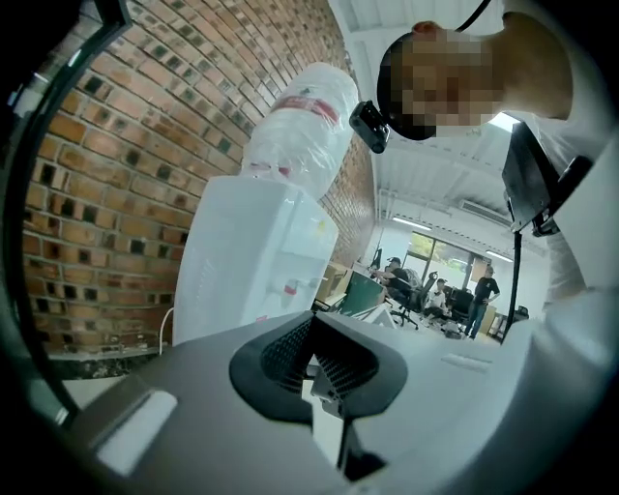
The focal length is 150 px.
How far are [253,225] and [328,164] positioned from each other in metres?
0.237

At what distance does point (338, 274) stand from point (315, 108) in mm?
841

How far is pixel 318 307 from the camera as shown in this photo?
2.811ft

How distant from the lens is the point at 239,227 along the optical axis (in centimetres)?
21.7

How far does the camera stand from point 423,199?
2.938 metres

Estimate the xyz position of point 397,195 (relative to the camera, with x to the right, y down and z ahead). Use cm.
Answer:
(213.5, -121.5, 322.1)

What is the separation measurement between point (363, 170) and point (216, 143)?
1.941m

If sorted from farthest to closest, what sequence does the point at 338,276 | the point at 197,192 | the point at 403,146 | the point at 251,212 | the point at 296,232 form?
1. the point at 403,146
2. the point at 338,276
3. the point at 197,192
4. the point at 296,232
5. the point at 251,212

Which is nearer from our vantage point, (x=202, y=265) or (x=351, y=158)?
(x=202, y=265)

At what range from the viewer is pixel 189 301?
10.66 inches

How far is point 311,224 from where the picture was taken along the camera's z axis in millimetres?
274

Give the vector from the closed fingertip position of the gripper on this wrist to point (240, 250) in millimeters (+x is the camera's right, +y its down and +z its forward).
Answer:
(-117, -44, 98)

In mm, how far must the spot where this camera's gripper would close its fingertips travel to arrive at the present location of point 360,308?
1601

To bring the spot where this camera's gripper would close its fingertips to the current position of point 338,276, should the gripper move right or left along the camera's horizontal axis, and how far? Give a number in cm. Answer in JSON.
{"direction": "right", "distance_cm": 16.2}

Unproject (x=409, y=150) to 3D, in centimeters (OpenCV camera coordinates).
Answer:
(156.4, -151.5, 184.0)

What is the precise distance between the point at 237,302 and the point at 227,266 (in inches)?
2.35

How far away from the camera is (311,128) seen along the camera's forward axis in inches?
10.63

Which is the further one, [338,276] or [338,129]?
[338,276]

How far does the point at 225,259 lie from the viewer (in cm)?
22.1

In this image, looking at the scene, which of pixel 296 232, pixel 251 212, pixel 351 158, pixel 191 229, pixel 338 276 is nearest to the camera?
pixel 251 212

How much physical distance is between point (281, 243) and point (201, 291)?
0.208 m

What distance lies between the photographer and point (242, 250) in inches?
8.13

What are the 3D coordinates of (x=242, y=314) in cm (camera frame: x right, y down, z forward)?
(-10.8, 10.9, 20.2)

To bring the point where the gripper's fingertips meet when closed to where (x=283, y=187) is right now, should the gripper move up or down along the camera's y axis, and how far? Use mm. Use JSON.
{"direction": "up", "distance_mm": 134}

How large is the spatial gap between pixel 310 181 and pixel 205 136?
0.401 meters

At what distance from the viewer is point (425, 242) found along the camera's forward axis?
4.040m

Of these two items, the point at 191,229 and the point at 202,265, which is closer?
the point at 202,265
